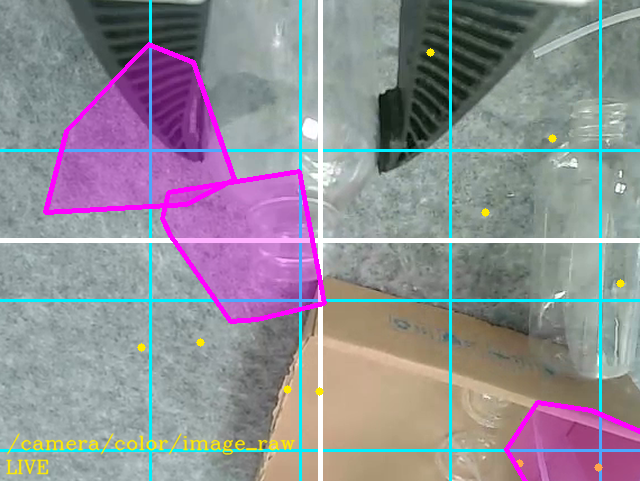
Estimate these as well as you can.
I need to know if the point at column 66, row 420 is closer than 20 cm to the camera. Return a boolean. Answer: false
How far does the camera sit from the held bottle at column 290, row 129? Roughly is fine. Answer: 14 cm
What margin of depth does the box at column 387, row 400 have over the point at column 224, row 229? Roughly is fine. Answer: 4 cm
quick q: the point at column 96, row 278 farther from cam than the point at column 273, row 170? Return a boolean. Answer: true
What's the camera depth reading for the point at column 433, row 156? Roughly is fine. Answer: 23 cm
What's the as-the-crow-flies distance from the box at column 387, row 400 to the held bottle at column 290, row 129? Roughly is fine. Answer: 20 cm
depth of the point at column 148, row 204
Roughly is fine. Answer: 24 cm
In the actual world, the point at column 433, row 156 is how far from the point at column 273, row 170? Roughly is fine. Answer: 11 cm
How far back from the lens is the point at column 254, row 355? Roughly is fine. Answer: 28 cm
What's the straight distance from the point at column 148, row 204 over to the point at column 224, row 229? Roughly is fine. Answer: 4 cm
